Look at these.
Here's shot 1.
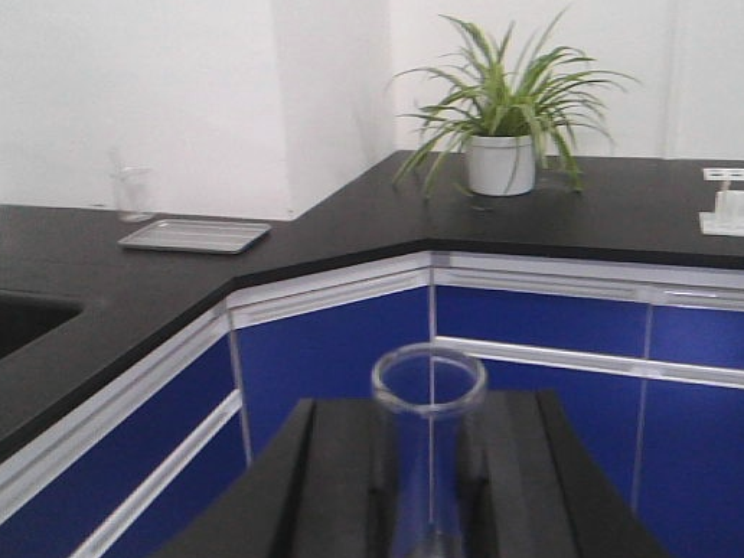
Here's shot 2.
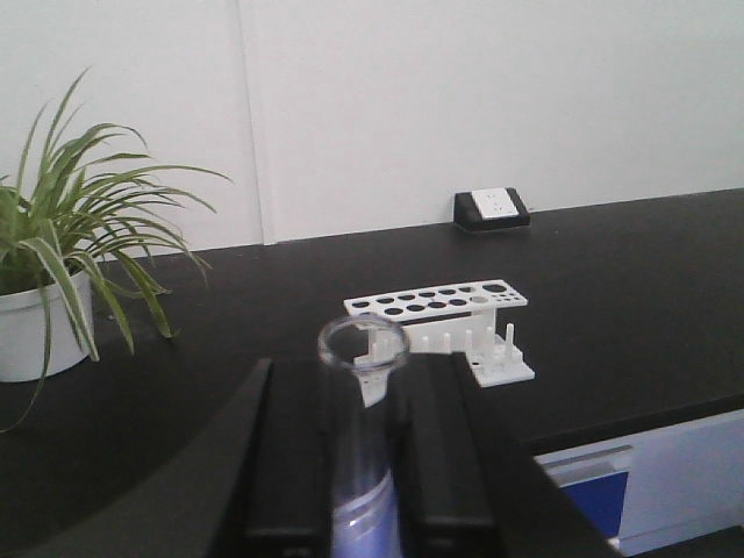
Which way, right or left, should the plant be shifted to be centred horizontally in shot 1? left
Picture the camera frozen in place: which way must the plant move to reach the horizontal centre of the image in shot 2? right
